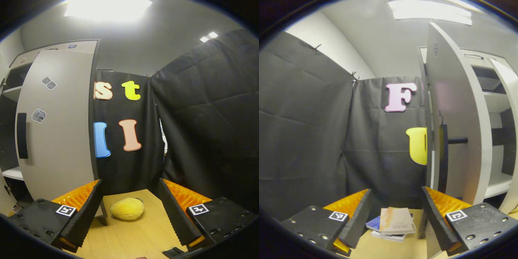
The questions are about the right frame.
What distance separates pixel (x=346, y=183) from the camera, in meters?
around 0.650 m

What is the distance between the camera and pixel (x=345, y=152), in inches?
around 26.8 in

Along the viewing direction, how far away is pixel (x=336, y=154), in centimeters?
around 63.7 cm

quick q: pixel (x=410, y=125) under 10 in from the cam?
no

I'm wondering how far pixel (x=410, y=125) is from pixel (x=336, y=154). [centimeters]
around 48.2 cm

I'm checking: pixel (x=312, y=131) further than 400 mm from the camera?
yes

